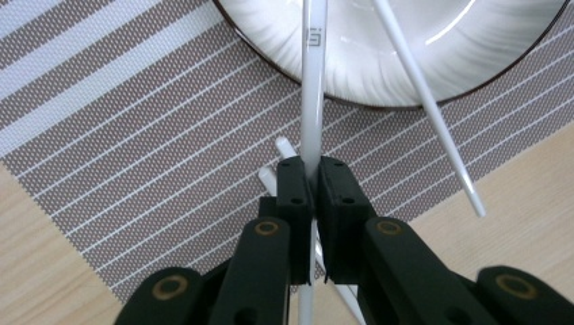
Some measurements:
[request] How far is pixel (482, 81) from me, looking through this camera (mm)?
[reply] Estimated at 134 millimeters.
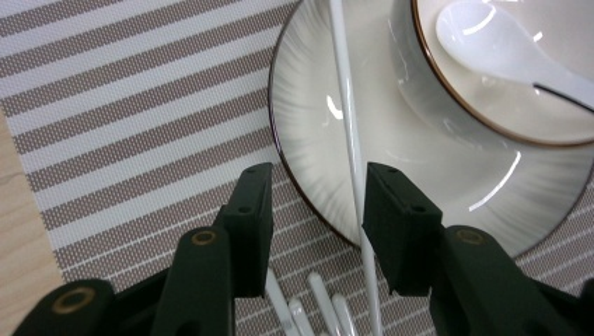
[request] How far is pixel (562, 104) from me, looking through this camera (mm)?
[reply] Estimated at 136 millimeters.
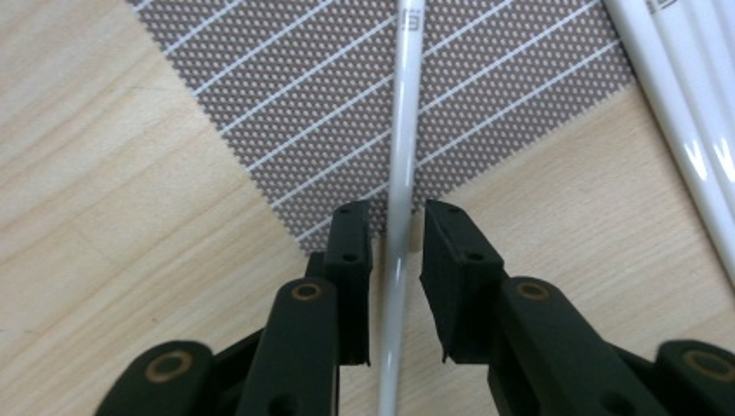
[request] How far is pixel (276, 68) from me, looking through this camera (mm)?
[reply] Estimated at 104 millimeters.
